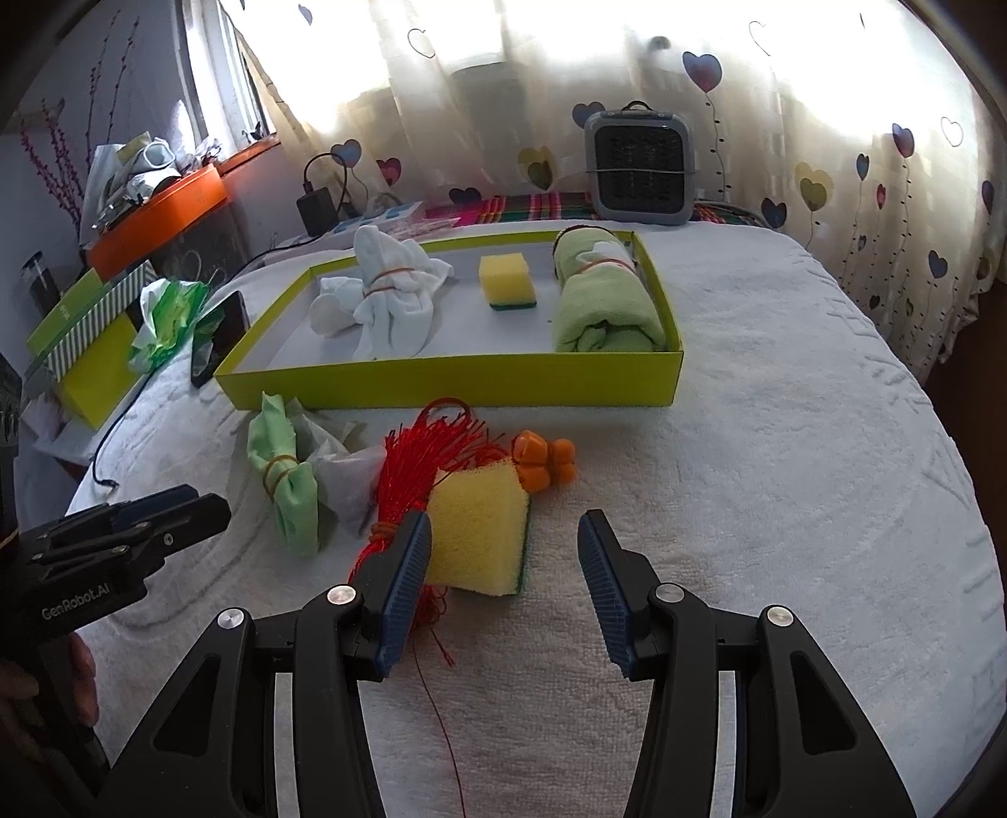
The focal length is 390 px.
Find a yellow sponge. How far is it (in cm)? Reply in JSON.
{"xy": [505, 280], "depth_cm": 22.7}
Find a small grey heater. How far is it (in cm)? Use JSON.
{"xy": [639, 167], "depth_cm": 32.2}
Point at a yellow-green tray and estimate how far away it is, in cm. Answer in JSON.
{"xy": [441, 381], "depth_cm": 18.2}
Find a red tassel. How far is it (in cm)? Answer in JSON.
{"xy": [428, 466], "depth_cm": 15.3}
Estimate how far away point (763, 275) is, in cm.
24.8
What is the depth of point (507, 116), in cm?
40.8
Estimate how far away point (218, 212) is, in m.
0.47
